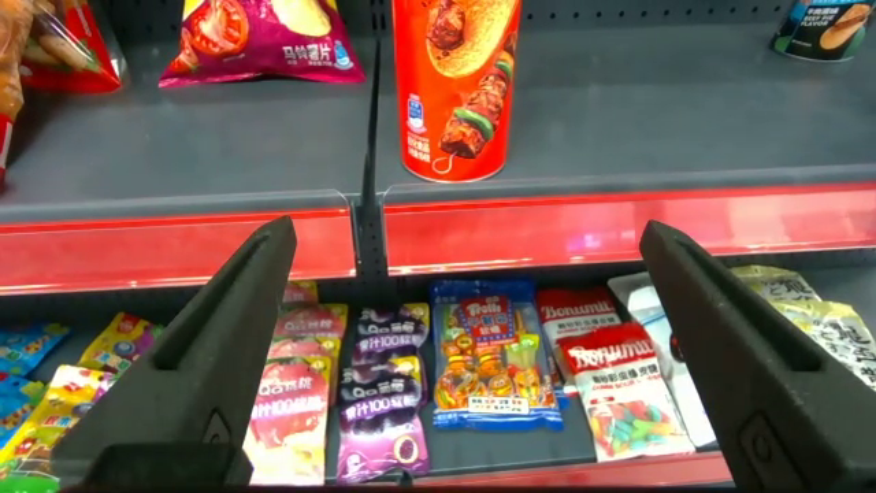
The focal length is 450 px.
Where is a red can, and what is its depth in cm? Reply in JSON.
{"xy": [452, 82], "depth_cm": 21.9}
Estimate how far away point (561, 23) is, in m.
0.477
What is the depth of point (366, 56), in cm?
42.0
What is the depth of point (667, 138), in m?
0.297
